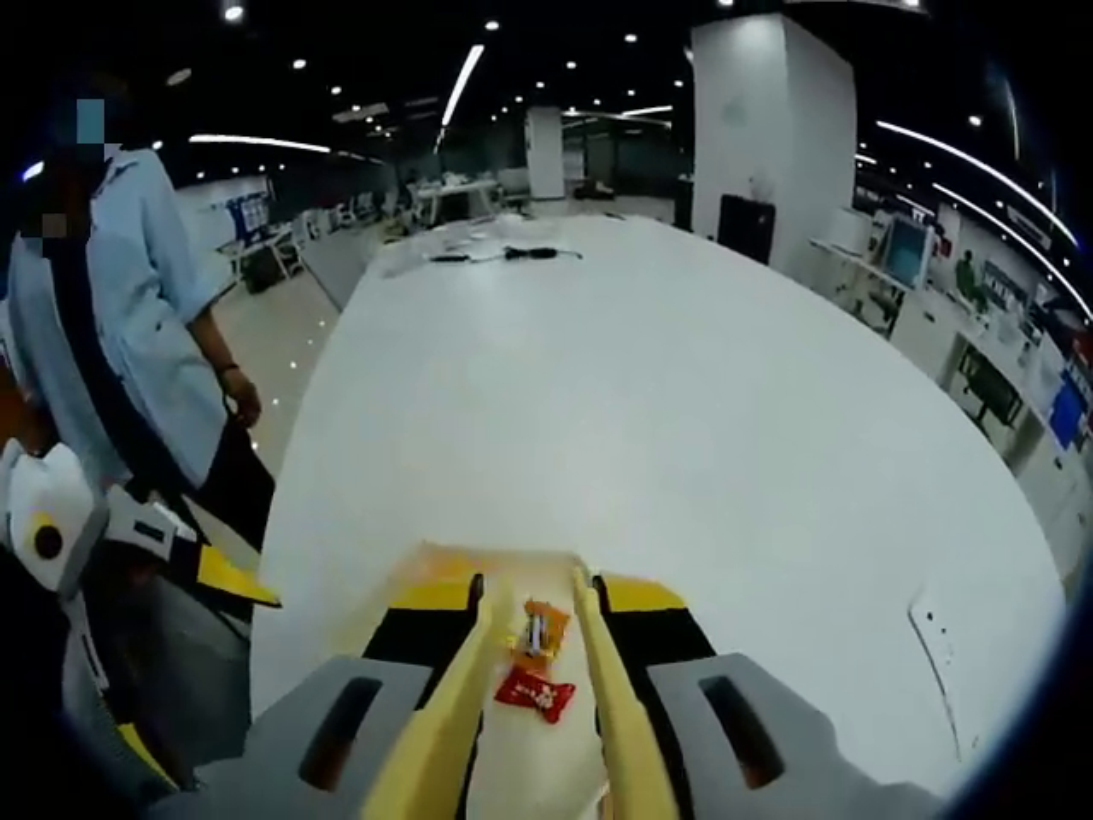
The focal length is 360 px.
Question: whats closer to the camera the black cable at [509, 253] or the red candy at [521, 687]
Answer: The red candy

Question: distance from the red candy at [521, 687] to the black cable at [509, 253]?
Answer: 93.6 centimetres

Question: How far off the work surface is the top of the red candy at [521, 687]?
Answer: 2.0 centimetres

